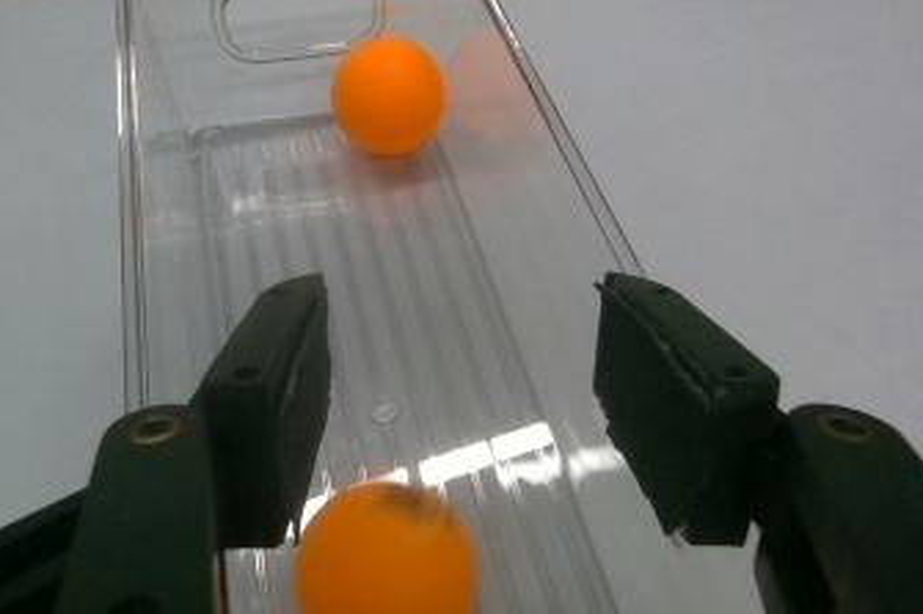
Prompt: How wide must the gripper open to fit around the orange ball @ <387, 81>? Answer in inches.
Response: Around 1.5 inches across.

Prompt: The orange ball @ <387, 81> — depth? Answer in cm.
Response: The depth is 19.4 centimeters.

